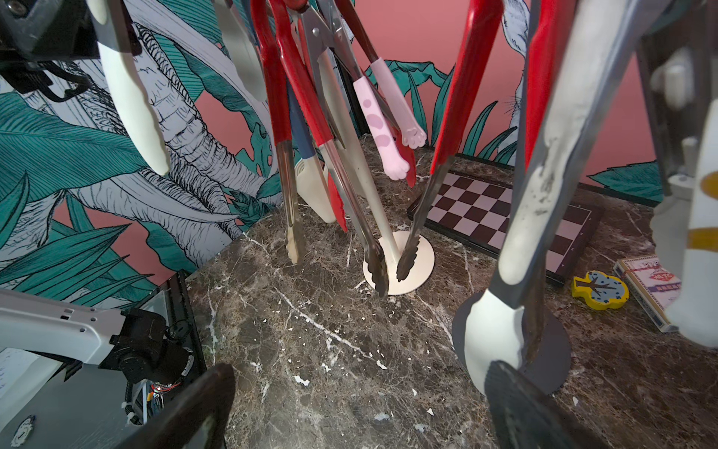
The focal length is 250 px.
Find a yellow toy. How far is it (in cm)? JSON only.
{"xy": [602, 289], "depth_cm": 33.7}
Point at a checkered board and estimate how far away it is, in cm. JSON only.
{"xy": [469, 211], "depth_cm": 47.6}
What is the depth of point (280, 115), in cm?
24.9
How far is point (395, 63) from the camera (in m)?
0.66
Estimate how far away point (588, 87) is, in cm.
7.9
